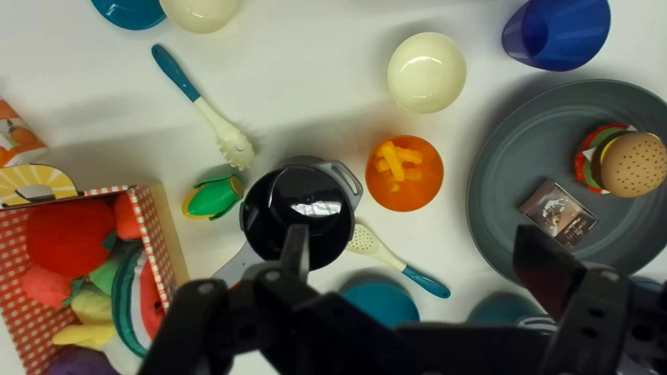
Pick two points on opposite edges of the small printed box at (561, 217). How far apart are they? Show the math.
Actual size ≈ 7.9 cm
Edge pixels: (533, 193), (583, 236)
Apparent size = √((583 - 533)² + (236 - 193)²) = 66 px
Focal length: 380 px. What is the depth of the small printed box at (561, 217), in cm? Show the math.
Distance = focal length · actual size / apparent size = 380 · 7.9 / 66 = 45.5 cm
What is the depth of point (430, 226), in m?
0.478
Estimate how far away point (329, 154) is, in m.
0.454
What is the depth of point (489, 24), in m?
0.410
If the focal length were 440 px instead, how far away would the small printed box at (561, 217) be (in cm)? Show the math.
Distance = focal length · actual size / apparent size = 440 · 7.9 / 66 = 52.7 cm
